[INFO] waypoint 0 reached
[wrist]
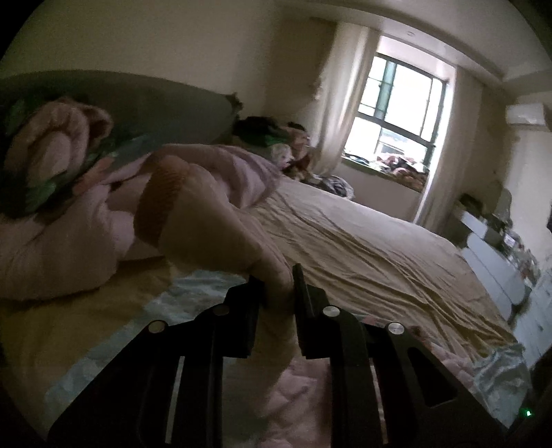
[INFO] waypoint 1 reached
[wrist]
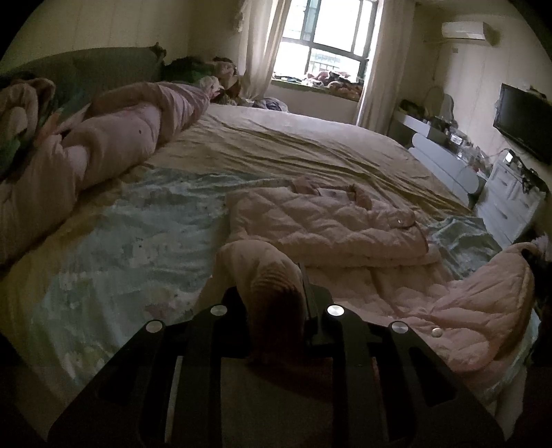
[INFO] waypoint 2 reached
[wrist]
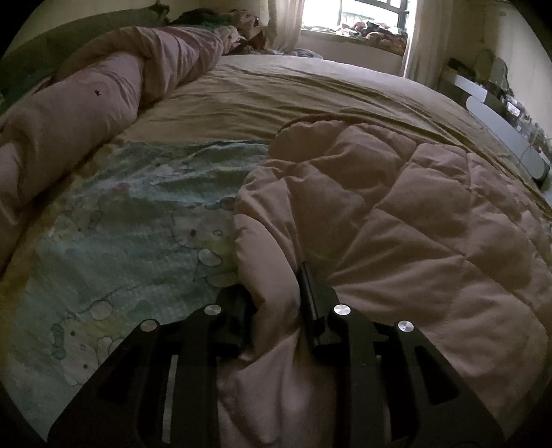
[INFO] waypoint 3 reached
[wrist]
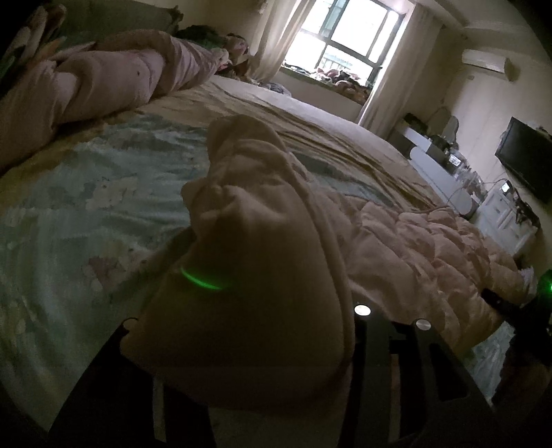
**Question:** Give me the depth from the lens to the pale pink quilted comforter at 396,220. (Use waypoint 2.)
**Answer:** 12 cm

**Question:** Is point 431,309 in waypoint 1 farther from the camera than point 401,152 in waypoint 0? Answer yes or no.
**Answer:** No

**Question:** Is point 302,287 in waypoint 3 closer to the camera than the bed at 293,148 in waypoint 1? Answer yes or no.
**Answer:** Yes

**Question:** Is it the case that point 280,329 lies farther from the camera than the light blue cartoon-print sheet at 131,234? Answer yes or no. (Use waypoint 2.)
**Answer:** No

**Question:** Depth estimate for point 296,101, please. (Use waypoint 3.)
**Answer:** 137 cm

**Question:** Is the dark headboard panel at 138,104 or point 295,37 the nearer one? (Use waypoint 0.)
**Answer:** The dark headboard panel at 138,104

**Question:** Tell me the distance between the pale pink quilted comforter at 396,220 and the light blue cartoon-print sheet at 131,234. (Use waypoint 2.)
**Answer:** 26 cm

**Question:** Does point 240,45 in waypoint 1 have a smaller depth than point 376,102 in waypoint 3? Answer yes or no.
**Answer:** Yes

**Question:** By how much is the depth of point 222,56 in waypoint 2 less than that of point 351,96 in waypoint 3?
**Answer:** 114 cm

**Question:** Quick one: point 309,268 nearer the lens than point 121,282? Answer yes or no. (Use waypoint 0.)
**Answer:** No

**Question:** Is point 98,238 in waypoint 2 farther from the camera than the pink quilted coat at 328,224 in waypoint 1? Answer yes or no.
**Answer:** No

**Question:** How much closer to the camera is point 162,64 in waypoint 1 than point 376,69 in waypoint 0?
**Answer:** 107 cm

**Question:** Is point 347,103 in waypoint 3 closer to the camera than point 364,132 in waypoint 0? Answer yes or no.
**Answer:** Yes

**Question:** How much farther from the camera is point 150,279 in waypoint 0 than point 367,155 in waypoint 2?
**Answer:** 32 cm

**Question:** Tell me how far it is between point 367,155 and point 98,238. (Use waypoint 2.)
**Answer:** 30 cm

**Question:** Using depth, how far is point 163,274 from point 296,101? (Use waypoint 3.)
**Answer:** 151 cm

